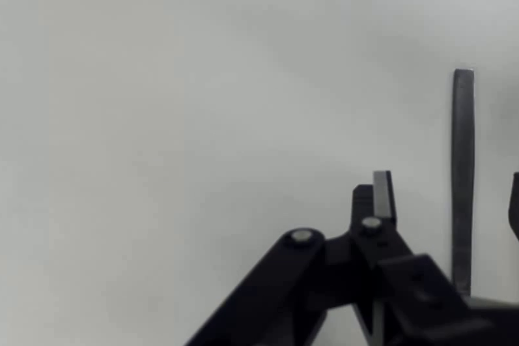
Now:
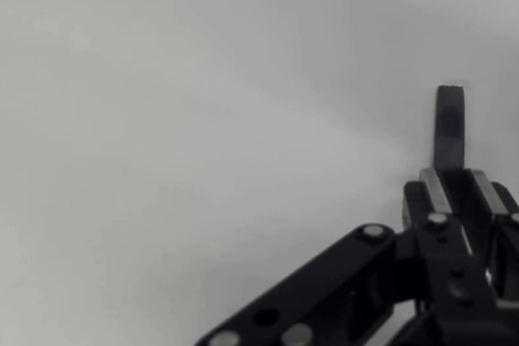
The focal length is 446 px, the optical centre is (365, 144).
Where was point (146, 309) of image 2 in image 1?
[205, 218]
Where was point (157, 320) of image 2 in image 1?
[212, 228]
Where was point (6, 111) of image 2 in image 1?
[118, 62]
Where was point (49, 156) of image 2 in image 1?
[145, 96]
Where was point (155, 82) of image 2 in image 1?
[231, 46]
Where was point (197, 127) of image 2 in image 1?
[259, 79]
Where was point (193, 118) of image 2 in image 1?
[257, 73]
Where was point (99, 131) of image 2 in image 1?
[185, 80]
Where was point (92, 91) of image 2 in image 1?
[184, 50]
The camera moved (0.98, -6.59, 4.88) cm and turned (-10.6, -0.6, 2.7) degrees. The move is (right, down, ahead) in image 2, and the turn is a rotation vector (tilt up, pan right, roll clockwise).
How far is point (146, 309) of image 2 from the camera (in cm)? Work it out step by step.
In image 1: (205, 218)
Lens distortion: small
With the camera's turn undone = (205, 218) rotated by (10.6, 0.6, -2.7) degrees = (214, 142)
Shift in y = 142 - 309 = -167 px
Pixels from centre = 142 - 144 = -2 px
Depth = (focal length · move down - pixels from centre · move ahead) / shift = (446 · (-6.59) - (-2) · 4.88) / (-167) = (-2939.14 - (-9.76)) / (-167) = -2929.38 / (-167) = 17.5 cm
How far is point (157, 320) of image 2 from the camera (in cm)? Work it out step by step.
In image 1: (212, 228)
Lens distortion: small
With the camera's turn undone = (212, 228) rotated by (10.6, 0.6, -2.7) degrees = (222, 151)
Shift in y = 151 - 320 = -169 px
Pixels from centre = 151 - 144 = 7 px
Depth = (focal length · move down - pixels from centre · move ahead) / shift = (446 · (-6.59) - 7 · 4.88) / (-169) = (-2939.14 - 34.16) / (-169) = -2973.3 / (-169) = 17.6 cm
